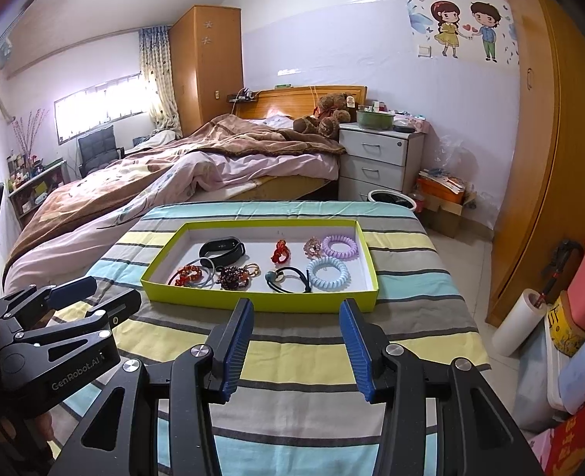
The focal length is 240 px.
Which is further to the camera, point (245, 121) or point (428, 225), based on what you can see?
point (245, 121)

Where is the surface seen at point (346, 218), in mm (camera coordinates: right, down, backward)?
(98, -36, -422)

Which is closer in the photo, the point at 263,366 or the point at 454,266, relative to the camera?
the point at 263,366

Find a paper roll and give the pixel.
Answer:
[517,322]

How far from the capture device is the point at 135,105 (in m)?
2.10

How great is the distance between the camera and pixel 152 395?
0.06m

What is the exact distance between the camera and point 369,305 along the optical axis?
23.6cm

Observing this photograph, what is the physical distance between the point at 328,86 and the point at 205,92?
1.28 meters

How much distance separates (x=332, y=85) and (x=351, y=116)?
40.1 centimetres

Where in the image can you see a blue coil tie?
[330,274]

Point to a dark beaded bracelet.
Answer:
(233, 278)

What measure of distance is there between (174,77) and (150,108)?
1.532 ft

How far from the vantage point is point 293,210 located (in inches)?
17.88

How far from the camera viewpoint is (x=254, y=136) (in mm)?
1335

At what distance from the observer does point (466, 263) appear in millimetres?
1042

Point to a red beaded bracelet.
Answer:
[187, 275]

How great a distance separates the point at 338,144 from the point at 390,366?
132.7cm

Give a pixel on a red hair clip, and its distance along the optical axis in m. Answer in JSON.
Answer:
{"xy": [280, 252], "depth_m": 0.313}

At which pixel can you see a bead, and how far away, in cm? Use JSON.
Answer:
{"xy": [271, 277], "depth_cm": 27.9}

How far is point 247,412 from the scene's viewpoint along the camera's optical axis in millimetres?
156

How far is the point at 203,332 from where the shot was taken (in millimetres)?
228

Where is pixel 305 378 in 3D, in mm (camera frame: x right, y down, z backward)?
(11, 124, -185)

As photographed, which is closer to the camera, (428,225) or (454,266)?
(454,266)
